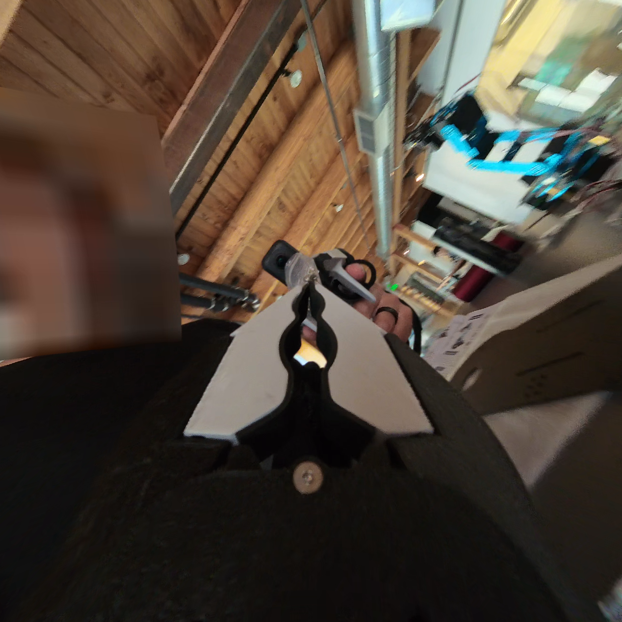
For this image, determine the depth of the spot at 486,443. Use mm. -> About 61 millimeters.
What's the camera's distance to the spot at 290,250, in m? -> About 0.324 meters.
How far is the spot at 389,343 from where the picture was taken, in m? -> About 0.091 meters.
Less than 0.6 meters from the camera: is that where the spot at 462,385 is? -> Yes.
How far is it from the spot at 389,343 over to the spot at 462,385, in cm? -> About 34.1 centimeters.
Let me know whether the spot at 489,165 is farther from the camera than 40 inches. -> No.
